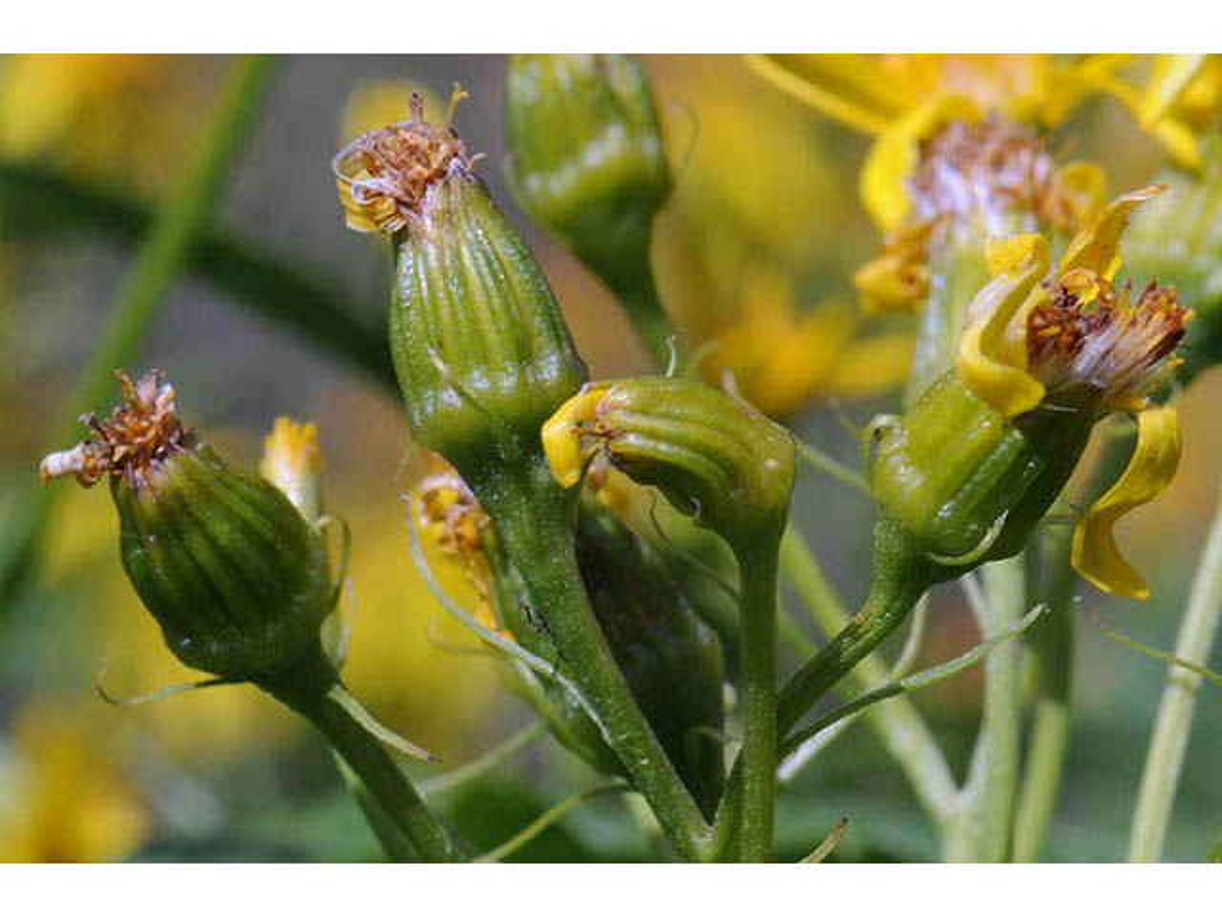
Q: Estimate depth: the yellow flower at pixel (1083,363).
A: 9.2 centimeters
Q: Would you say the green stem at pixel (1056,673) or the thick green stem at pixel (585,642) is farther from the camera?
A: the green stem
